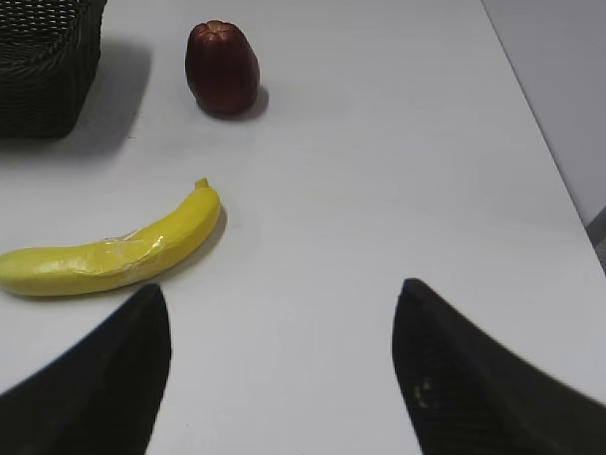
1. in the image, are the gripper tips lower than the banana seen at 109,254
yes
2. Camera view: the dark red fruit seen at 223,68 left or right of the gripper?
left
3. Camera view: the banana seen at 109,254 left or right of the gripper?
left
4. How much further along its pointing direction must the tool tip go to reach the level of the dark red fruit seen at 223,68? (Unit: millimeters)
approximately 377 millimeters
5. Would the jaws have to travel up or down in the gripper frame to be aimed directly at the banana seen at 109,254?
down
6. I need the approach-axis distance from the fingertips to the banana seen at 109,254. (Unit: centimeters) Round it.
approximately 22 centimeters
